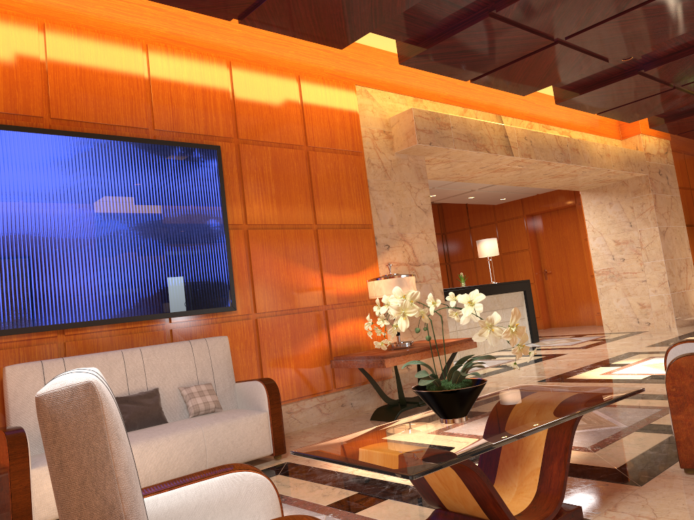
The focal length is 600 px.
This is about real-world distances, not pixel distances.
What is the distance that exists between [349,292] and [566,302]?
30.2ft

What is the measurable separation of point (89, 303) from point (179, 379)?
856 millimetres

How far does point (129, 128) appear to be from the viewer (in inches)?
191

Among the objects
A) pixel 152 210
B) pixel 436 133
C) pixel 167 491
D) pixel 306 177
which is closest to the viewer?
pixel 167 491

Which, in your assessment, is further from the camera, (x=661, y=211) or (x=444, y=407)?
(x=661, y=211)

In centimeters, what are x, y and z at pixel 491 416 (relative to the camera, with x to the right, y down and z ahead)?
(64, 79, 264)

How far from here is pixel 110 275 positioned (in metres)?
4.48

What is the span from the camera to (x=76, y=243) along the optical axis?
4360mm

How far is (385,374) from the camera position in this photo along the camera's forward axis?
619 centimetres

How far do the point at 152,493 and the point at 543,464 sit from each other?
1.74 m

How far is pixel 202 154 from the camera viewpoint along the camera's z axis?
5.16 meters

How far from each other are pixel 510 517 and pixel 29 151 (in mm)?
3862

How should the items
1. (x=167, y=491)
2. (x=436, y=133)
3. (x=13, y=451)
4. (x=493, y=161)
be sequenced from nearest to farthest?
1. (x=167, y=491)
2. (x=13, y=451)
3. (x=436, y=133)
4. (x=493, y=161)

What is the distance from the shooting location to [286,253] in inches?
222

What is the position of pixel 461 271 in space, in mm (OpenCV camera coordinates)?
(2966, 909, 15505)

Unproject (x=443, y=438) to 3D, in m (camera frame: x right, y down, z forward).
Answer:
(0.38, 0.79, 2.34)

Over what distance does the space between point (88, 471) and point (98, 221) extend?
3.60 metres

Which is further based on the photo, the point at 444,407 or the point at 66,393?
the point at 444,407

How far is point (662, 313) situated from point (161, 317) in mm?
9197

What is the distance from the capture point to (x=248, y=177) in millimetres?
5495

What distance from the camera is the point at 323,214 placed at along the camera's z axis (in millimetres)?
6012

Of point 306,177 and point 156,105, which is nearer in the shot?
point 156,105

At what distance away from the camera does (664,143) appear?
11.5 m
